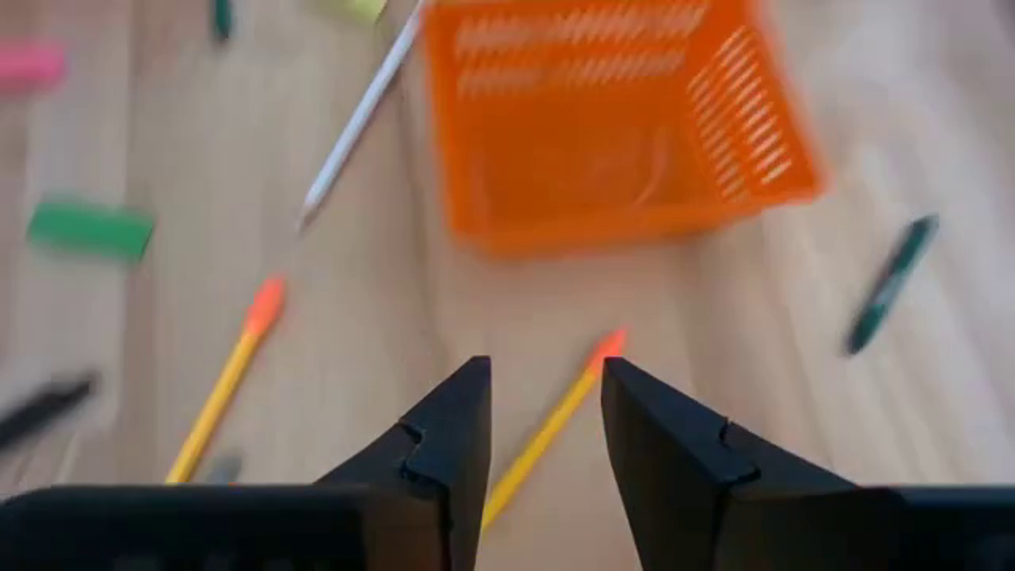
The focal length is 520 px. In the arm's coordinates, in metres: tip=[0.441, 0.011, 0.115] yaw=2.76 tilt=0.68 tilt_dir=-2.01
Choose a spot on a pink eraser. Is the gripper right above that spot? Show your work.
Pink eraser: at (32, 65)
Going straight down, the gripper lands at: (517, 419)
Offset right in the picture ≈ -0.244 m
Offset up in the picture ≈ 0.170 m
Picture right, in the arm's axes = (cos(yaw), sin(yaw)) = (cos(2.76), sin(2.76)) = (-0.928, 0.372)
Picture up, in the arm's axes = (-sin(yaw), cos(yaw)) = (-0.372, -0.928)
Move = offset right * picture right + offset up * picture up = -0.244 * (-0.928, 0.372) + 0.170 * (-0.372, -0.928) = (0.163, -0.249) m
Goal = tip + move = (0.441, 0.011) + (0.163, -0.249) = (0.604, -0.238) m
Distance to move = sqrt(0.163^2 + (-0.249)^2) = 0.298 m
Lined up (within 0.02 m)? 0.298 >= 0.02, so no
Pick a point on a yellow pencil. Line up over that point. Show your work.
Yellow pencil: at (555, 416)
Going straight down, the gripper lands at: (517, 419)
Offset right in the picture ≈ 0.016 m
Offset up in the picture ≈ 0.001 m
Picture right, in the arm's axes = (cos(yaw), sin(yaw)) = (cos(2.76), sin(2.76)) = (-0.928, 0.372)
Picture up, in the arm's axes = (-sin(yaw), cos(yaw)) = (-0.372, -0.928)
Move = offset right * picture right + offset up * picture up = 0.016 * (-0.928, 0.372) + 0.001 * (-0.372, -0.928) = (-0.015, 0.005) m
Goal = tip + move = (0.441, 0.011) + (-0.015, 0.005) = (0.426, 0.016) m
Distance to move = sqrt((-0.015)^2 + 0.005^2) = 0.016 m
Lined up before moving (within 0.02 m)? 0.016 < 0.02, so yes
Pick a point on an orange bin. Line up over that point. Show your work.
Orange bin: at (611, 118)
Going straight down, the gripper lands at: (517, 419)
Offset right in the picture ≈ 0.051 m
Offset up in the picture ≈ 0.155 m
Picture right, in the arm's axes = (cos(yaw), sin(yaw)) = (cos(2.76), sin(2.76)) = (-0.928, 0.372)
Picture up, in the arm's axes = (-sin(yaw), cos(yaw)) = (-0.372, -0.928)
Move = offset right * picture right + offset up * picture up = 0.051 * (-0.928, 0.372) + 0.155 * (-0.372, -0.928) = (-0.105, -0.125) m
Goal = tip + move = (0.441, 0.011) + (-0.105, -0.125) = (0.336, -0.114) m
Distance to move = sqrt((-0.105)^2 + (-0.125)^2) = 0.163 m
Lined up before moving (within 0.02 m)? 0.163 >= 0.02, so no
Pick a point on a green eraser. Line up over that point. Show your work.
Green eraser: at (89, 226)
Going straight down, the gripper lands at: (517, 419)
Offset right in the picture ≈ -0.198 m
Offset up in the picture ≈ 0.085 m
Picture right, in the arm's axes = (cos(yaw), sin(yaw)) = (cos(2.76), sin(2.76)) = (-0.928, 0.372)
Picture up, in the arm's axes = (-sin(yaw), cos(yaw)) = (-0.372, -0.928)
Move = offset right * picture right + offset up * picture up = -0.198 * (-0.928, 0.372) + 0.085 * (-0.372, -0.928) = (0.152, -0.153) m
Goal = tip + move = (0.441, 0.011) + (0.152, -0.153) = (0.593, -0.142) m
Distance to move = sqrt(0.152^2 + (-0.153)^2) = 0.216 m
Lined up before moving (within 0.02 m)? 0.216 >= 0.02, so no
